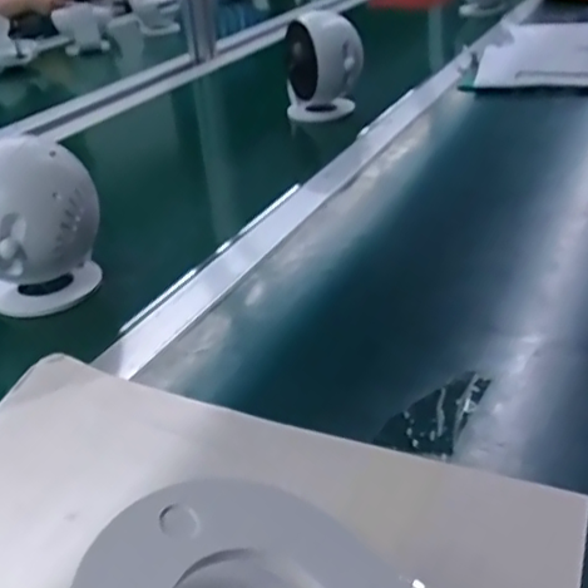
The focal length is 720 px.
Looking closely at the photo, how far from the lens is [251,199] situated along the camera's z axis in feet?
4.414

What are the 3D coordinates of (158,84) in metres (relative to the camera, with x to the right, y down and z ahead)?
(-0.246, -0.380, 1.306)

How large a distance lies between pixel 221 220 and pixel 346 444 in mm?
1067

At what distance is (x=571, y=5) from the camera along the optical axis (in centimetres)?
163.5

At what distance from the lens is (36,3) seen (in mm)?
1544

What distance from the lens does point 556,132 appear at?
2.765 feet

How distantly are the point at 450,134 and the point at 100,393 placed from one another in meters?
0.539

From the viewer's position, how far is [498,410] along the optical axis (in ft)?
1.423

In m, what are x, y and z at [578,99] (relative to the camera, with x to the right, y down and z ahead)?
(0.381, -0.260, 0.969)

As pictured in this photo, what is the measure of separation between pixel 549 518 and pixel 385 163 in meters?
0.490

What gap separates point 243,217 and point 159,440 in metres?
1.003

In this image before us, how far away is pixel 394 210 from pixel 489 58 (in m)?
0.535

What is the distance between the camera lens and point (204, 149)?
1.369m

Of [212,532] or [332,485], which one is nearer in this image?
[212,532]

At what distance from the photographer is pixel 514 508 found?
371mm

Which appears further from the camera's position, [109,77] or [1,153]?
[109,77]

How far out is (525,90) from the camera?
3.341ft

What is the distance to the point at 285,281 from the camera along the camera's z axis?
1.904 ft

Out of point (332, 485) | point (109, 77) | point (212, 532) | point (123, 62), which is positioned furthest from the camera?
point (123, 62)

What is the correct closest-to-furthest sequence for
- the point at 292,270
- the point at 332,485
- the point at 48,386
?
the point at 332,485 → the point at 48,386 → the point at 292,270

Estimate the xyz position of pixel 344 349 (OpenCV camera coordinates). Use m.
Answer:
(0.035, 0.039, 0.506)

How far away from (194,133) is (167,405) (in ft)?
3.282

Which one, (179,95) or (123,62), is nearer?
(179,95)
